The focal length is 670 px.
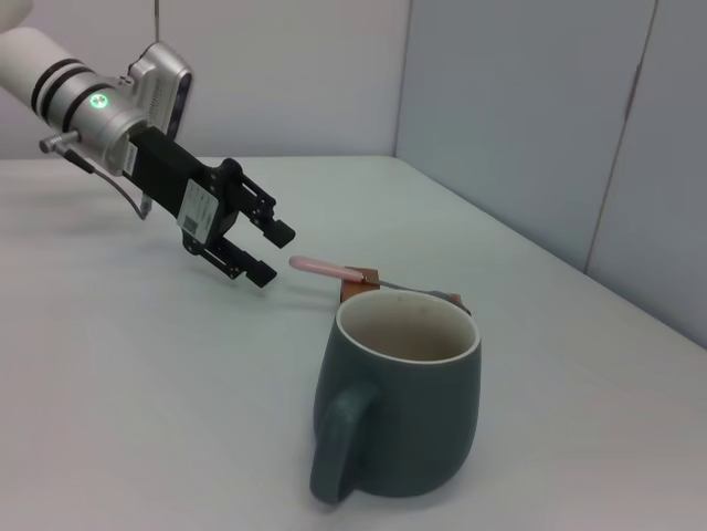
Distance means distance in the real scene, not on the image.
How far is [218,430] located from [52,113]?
0.995ft

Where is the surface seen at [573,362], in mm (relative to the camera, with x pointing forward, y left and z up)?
(518, -164, -73)

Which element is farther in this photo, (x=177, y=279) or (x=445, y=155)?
(x=445, y=155)

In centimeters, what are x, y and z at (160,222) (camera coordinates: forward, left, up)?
(67.5, 20.1, 4.4)

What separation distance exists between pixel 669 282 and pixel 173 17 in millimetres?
661

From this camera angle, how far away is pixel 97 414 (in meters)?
0.40

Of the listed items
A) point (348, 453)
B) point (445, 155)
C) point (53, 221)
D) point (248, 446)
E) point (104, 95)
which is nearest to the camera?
point (348, 453)

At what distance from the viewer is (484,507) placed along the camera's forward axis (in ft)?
1.20

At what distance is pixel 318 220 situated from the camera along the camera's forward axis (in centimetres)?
73.4

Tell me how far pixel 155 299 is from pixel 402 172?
0.50 m

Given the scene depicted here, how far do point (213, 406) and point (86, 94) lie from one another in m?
0.28

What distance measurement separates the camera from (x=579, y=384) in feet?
1.61

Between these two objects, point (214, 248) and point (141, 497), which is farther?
point (214, 248)

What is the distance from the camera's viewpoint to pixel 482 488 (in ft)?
1.24

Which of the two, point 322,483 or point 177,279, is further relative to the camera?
point 177,279

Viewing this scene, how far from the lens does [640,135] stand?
612 millimetres

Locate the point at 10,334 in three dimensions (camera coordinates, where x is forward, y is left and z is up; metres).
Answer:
(0.463, 0.240, -0.046)

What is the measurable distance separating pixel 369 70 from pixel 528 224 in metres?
0.35

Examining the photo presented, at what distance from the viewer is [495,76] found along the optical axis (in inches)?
31.02

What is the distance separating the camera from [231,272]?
0.55 m

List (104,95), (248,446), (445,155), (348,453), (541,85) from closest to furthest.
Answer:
(348,453), (248,446), (104,95), (541,85), (445,155)

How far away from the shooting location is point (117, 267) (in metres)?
0.57

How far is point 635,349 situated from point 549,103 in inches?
11.43
